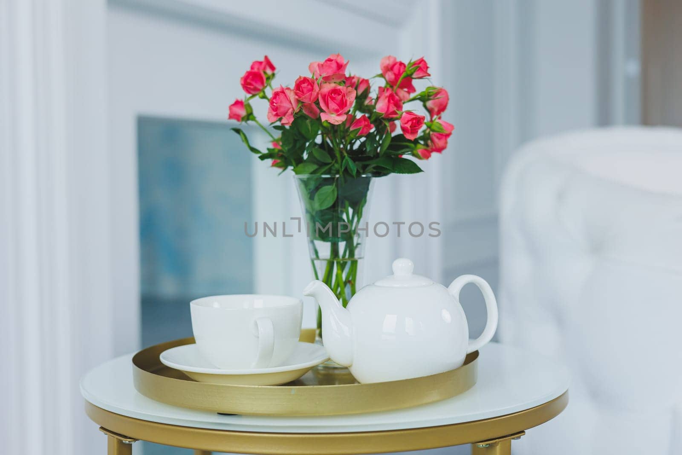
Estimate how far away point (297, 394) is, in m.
1.489
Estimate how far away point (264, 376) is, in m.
1.539
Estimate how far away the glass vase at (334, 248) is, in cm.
164.7
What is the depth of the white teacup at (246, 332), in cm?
153.9
